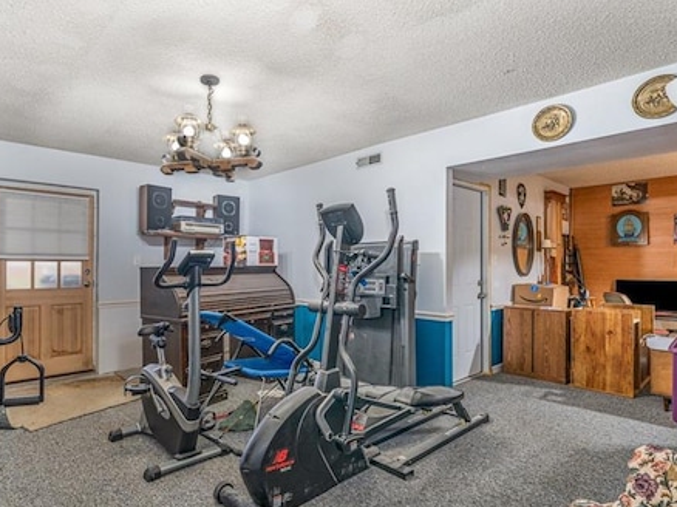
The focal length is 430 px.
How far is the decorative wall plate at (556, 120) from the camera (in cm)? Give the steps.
Edge pixels: (531, 123), (574, 123)
Physical size ≈ 33.5 cm
Apparent size = 574 - 531 = 43 px
Distance from the camera = focal length × physical size / apparent size = 430 × 33.5 / 43 = 335.0 cm
